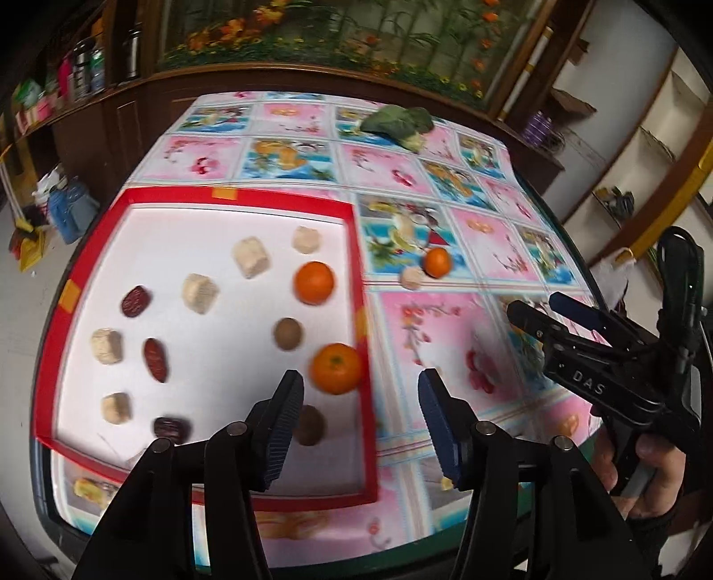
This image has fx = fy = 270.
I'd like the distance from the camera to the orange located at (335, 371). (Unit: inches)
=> About 6.6 inches from the camera.
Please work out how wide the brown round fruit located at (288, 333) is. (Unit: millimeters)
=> Probably around 21 millimeters.
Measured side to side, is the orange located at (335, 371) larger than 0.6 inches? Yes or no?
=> yes
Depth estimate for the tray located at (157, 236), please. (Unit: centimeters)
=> Depth: 20.8 centimeters.
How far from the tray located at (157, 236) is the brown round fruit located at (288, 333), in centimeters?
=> My estimate is 17.5 centimeters.
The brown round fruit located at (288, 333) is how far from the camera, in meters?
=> It's roughly 0.182 meters from the lens.
